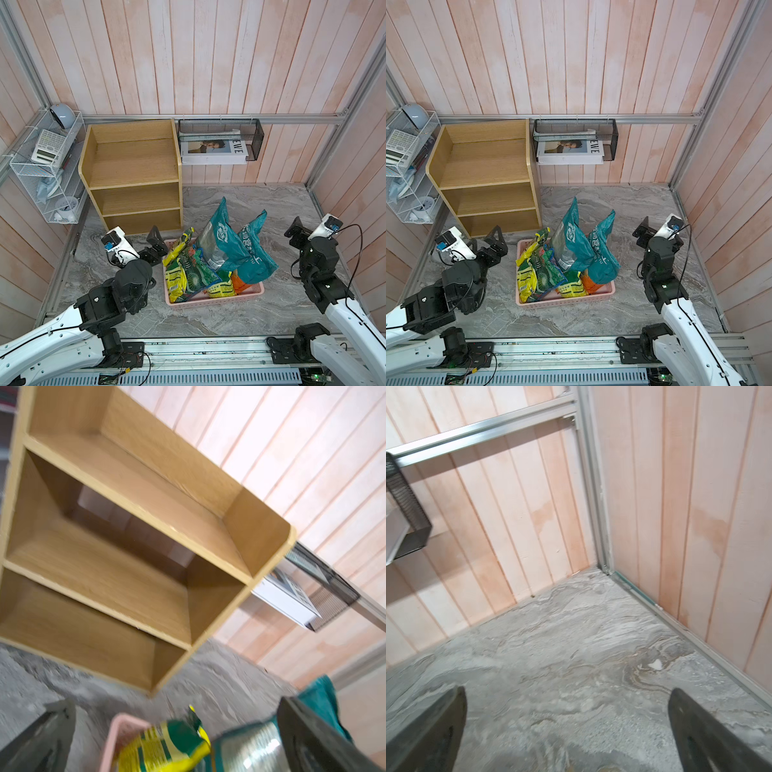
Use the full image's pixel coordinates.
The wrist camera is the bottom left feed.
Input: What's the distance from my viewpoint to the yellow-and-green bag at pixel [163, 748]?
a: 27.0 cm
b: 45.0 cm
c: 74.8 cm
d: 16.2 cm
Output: a
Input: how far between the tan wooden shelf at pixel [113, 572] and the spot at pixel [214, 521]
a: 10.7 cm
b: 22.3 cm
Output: b
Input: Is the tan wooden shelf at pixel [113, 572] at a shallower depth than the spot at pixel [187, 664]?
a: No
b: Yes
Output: b
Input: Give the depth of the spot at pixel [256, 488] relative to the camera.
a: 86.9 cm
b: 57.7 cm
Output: b
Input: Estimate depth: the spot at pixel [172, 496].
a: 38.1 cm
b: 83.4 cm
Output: a
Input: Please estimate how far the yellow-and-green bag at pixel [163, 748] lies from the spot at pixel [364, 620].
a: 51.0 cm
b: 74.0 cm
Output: b
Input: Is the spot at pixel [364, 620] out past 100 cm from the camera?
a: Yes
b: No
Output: b
